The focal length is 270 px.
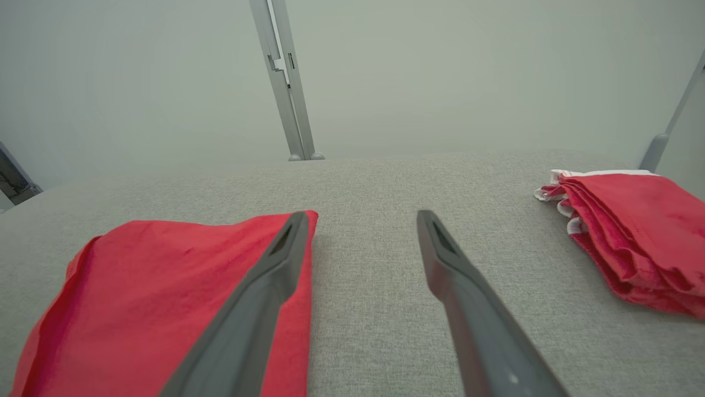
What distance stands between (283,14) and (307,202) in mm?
511

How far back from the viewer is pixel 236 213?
334mm

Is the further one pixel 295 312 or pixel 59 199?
pixel 59 199

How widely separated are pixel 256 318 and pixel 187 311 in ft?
0.56

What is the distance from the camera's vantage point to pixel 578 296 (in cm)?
19.7

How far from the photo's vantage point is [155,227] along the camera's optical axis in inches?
9.54

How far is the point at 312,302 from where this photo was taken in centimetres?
21.8

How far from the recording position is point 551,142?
0.71m

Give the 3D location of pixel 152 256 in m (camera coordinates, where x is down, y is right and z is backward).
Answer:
(0.051, -0.163, -0.223)

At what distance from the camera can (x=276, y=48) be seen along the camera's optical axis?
0.65 meters

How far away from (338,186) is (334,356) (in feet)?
0.70

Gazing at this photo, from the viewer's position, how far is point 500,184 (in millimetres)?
329

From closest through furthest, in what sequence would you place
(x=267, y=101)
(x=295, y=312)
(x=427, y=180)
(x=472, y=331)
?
(x=472, y=331)
(x=295, y=312)
(x=427, y=180)
(x=267, y=101)

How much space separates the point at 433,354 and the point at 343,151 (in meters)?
0.65

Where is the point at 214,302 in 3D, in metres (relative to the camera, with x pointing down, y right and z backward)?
(0.079, -0.100, -0.200)

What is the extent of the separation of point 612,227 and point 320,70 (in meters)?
0.64

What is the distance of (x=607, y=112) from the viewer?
0.66 metres

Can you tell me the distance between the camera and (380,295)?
0.22 meters

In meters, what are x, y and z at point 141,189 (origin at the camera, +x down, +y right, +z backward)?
(-0.009, -0.336, -0.435)

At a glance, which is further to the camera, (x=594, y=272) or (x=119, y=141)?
(x=119, y=141)

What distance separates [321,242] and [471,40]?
60.2cm

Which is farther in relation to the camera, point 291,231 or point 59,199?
point 59,199

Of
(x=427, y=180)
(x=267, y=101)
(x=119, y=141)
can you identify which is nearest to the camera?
(x=427, y=180)
